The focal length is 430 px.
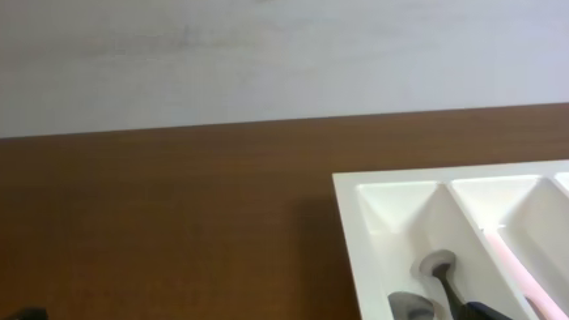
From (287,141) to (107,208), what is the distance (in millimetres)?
237

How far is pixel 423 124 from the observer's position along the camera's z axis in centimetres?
57.5

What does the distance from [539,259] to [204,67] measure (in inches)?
17.68

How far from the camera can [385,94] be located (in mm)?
607

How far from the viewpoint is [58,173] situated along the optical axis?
521mm

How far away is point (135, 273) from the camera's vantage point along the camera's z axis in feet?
1.160

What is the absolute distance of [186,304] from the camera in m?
0.320

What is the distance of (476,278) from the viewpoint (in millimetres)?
292

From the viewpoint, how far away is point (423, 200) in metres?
0.370

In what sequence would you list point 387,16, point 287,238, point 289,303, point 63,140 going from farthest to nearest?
point 63,140, point 387,16, point 287,238, point 289,303

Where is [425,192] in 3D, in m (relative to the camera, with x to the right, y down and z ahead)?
(0.119, 0.028, 0.368)

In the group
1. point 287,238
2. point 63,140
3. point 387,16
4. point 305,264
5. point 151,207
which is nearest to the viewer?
point 305,264

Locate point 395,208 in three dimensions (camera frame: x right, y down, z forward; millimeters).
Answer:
(96, 42, 374)

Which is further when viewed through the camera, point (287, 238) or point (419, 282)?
point (287, 238)

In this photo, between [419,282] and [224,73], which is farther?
[224,73]

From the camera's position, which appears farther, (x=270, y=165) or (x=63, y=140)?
(x=63, y=140)

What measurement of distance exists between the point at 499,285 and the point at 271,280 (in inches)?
6.37

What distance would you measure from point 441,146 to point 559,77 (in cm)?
21.7

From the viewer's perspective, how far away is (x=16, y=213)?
444mm

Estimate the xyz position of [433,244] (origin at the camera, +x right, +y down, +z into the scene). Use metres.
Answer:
(0.123, 0.071, 0.356)

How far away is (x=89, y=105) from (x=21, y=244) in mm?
274

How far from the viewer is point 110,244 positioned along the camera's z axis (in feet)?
1.278

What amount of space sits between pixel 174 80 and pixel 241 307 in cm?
38.1
